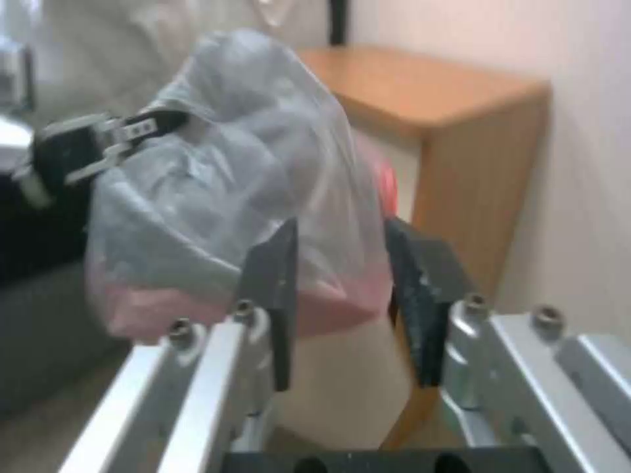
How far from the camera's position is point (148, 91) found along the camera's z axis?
1.623ft

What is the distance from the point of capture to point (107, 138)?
25.6cm

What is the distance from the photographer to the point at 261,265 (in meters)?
0.10

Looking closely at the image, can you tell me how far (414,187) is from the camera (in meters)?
0.35
